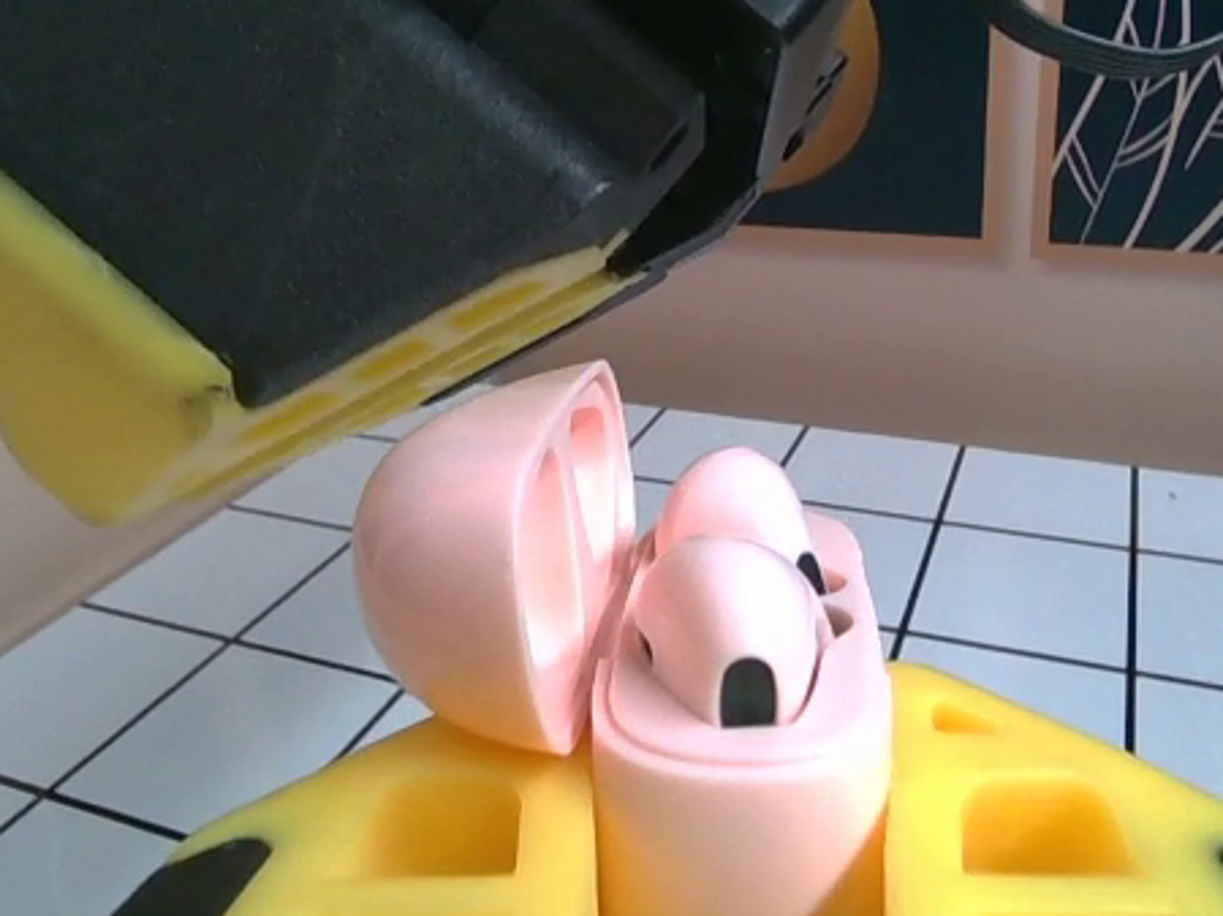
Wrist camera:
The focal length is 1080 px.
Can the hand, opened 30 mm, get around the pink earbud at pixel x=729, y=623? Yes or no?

yes

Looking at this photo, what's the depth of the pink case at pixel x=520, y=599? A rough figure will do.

roughly 66 mm

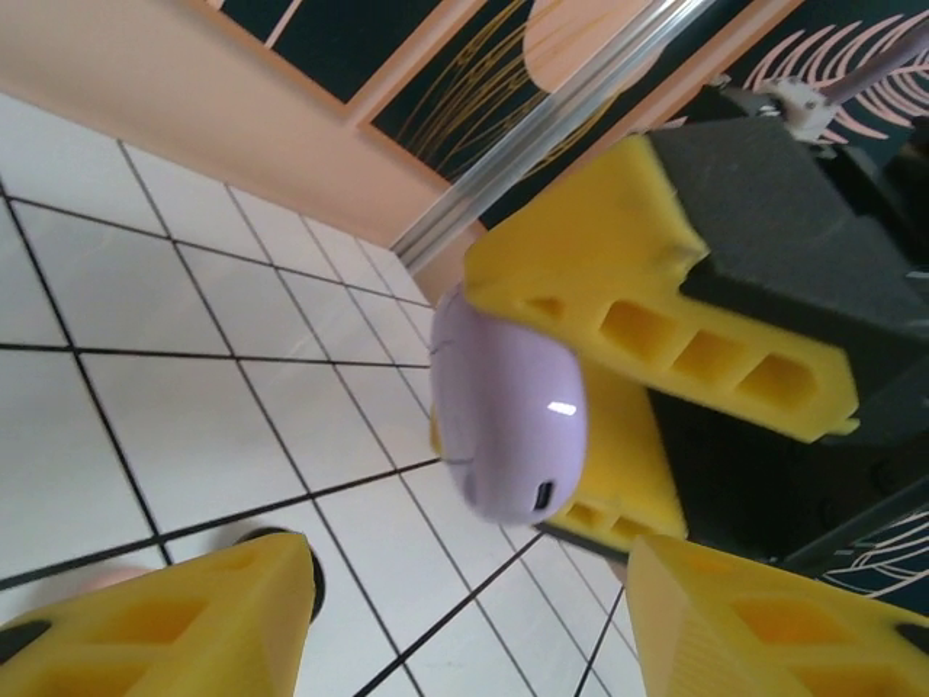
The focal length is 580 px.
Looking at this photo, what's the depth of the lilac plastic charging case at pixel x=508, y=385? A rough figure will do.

roughly 94 mm

